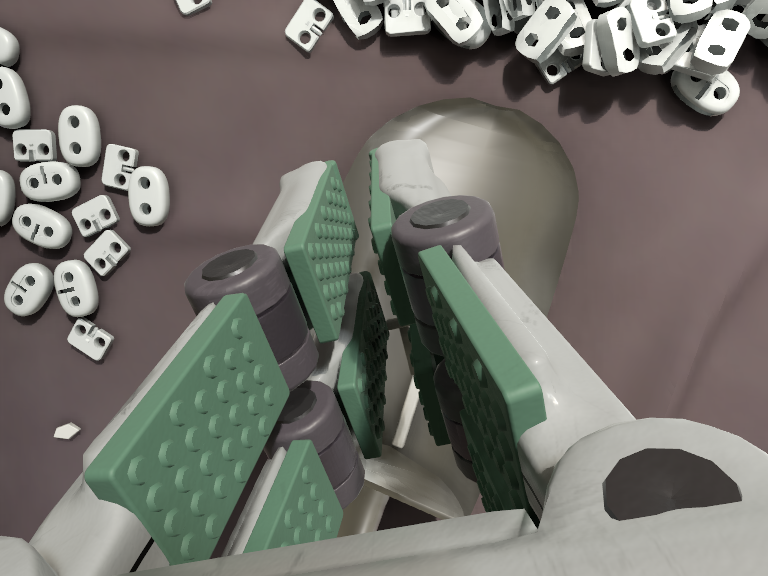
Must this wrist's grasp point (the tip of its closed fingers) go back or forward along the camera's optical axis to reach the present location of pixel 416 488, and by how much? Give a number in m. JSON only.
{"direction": "forward", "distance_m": 0.062}

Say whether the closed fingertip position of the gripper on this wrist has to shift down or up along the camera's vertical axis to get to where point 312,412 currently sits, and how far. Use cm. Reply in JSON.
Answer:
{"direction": "down", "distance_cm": 2.4}

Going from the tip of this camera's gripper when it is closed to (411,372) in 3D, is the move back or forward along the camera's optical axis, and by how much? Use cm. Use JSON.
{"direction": "forward", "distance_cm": 2.7}

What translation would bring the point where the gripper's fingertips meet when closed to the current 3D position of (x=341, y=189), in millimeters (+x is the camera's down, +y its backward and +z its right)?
(-21, -1, -9)

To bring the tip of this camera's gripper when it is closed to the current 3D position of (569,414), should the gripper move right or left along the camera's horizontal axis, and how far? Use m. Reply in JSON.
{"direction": "right", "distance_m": 0.018}

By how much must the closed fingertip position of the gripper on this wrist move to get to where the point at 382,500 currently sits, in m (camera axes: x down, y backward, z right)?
(0.074, -0.066, 0.001)

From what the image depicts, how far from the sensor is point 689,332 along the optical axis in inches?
7.76

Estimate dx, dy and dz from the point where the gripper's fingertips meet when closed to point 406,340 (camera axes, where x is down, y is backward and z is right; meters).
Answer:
(0.016, -0.025, 0.007)

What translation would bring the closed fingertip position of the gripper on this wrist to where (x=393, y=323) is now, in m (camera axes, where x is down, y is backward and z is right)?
(0.011, -0.024, 0.004)

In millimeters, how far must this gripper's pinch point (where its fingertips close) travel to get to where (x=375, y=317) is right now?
16

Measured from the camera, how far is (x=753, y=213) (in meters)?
0.19

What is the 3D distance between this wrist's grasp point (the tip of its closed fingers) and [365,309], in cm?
0.8

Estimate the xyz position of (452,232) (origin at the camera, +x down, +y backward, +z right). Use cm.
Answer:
(-0.8, -8.0, 1.0)

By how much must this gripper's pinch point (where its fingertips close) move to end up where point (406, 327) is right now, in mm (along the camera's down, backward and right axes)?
(12, -25, 7)

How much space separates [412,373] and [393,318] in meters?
0.02

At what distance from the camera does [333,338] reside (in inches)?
4.02

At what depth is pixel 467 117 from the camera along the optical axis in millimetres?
199

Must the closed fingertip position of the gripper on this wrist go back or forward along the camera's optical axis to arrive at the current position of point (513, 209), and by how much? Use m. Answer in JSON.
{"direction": "forward", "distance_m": 0.065}
